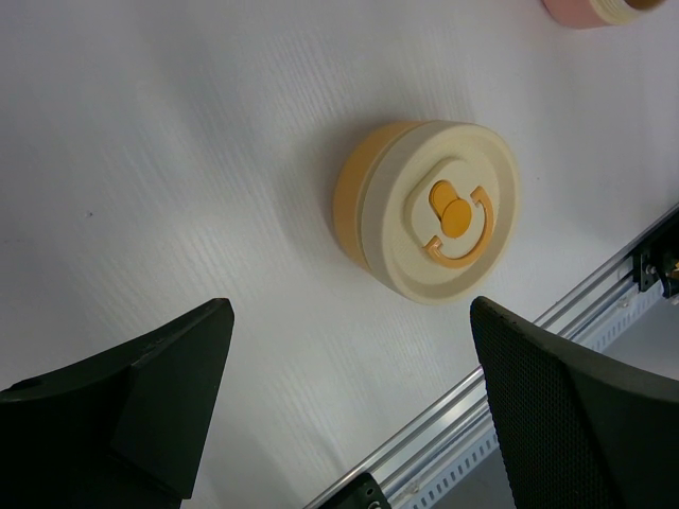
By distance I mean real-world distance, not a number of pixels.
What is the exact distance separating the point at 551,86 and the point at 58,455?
1.332 ft

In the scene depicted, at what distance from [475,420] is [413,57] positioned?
0.368m

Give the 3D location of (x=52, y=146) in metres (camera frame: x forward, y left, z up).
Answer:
(0.201, 0.143, 0.053)

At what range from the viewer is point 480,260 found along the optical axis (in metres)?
0.286

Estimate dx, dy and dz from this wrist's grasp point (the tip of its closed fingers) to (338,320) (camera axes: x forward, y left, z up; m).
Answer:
(0.170, 0.006, -0.031)

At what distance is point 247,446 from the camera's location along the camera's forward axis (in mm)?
313

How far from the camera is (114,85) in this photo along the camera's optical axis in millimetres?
205

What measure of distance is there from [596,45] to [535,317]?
0.269 meters

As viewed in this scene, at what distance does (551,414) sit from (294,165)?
0.212m

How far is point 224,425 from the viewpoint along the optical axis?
29.7 cm

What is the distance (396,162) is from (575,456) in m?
0.178

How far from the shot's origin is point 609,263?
1.609 ft

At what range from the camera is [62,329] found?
22.7 cm

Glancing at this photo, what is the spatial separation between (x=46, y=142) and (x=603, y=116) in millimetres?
452

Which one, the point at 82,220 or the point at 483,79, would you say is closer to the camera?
the point at 82,220

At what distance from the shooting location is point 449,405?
420mm

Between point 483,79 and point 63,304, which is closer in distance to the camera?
point 63,304

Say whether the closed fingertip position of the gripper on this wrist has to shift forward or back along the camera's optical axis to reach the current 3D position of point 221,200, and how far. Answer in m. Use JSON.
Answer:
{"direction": "forward", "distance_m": 0.099}

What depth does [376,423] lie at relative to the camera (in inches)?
14.77

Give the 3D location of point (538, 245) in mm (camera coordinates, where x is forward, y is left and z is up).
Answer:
(412, -193, 10)

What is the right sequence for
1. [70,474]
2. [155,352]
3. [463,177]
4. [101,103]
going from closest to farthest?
[70,474], [155,352], [101,103], [463,177]

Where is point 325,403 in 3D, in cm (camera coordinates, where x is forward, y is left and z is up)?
(33.8, 1.6, -12.1)

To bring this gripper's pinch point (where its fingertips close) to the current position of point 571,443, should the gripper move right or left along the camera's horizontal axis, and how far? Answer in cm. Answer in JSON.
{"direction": "right", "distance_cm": 4.4}

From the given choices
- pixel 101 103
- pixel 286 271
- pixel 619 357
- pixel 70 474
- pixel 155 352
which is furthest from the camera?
pixel 619 357

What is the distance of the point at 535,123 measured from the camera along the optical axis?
358mm

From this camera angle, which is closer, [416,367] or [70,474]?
[70,474]

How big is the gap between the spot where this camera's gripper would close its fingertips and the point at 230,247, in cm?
13.4
